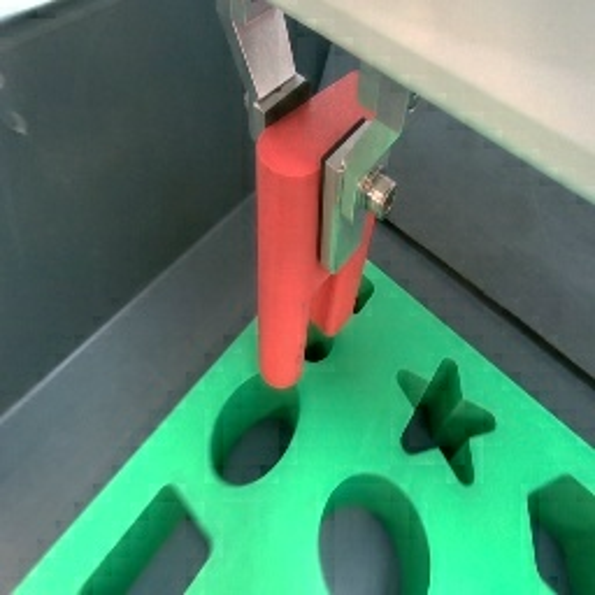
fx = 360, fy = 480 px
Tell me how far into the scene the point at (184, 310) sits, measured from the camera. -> 11.3 inches
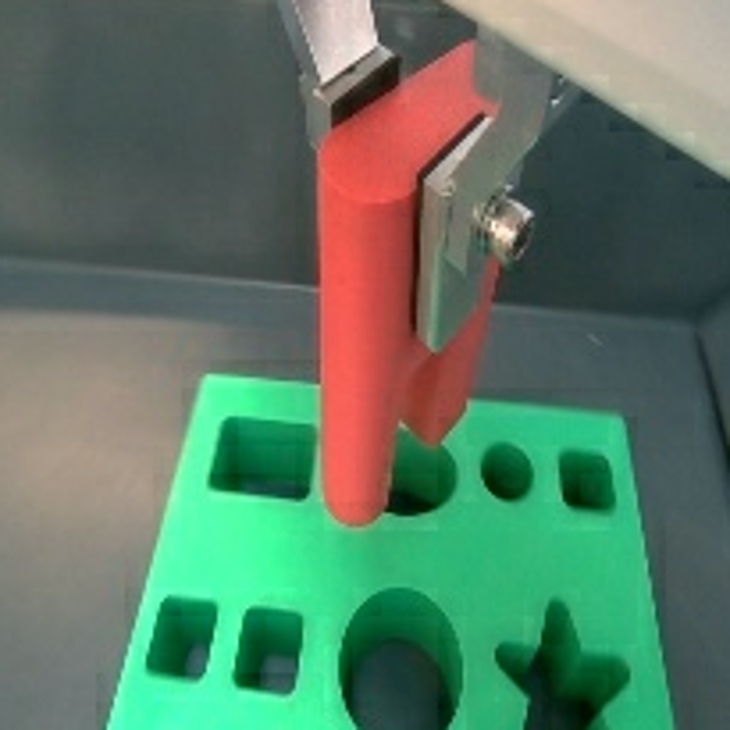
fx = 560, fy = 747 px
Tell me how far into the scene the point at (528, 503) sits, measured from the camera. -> 10.6 inches
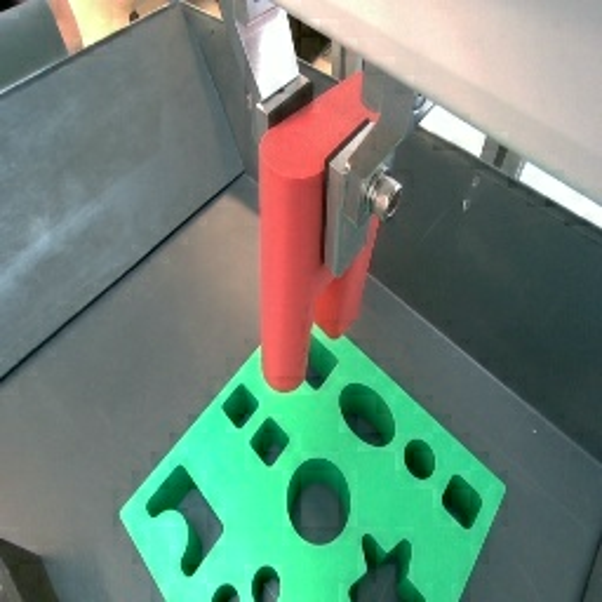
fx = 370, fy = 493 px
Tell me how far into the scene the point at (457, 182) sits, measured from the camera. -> 14.4 inches
